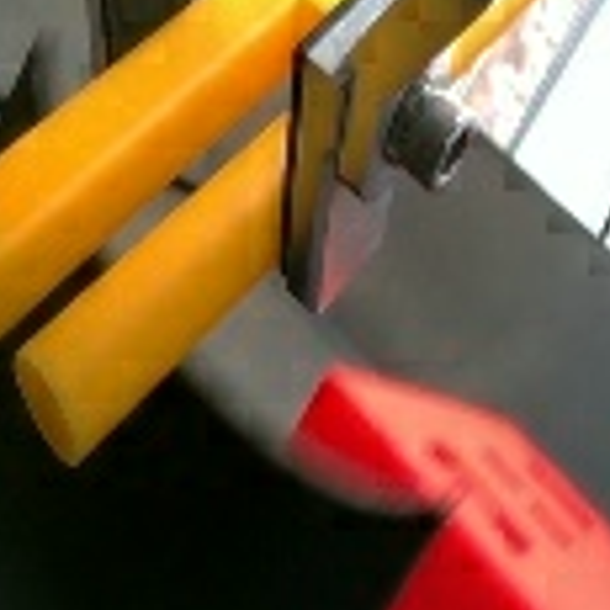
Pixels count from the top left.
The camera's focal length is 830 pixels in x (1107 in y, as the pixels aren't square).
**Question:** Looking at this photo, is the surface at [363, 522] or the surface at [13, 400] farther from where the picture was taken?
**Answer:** The surface at [13, 400].

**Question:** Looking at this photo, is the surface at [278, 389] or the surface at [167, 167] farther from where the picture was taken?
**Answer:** The surface at [278, 389].

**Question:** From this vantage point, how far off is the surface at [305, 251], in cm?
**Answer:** 12.4cm.

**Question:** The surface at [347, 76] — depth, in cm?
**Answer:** 10.9cm.

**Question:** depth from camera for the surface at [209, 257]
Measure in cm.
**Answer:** 12.3cm.

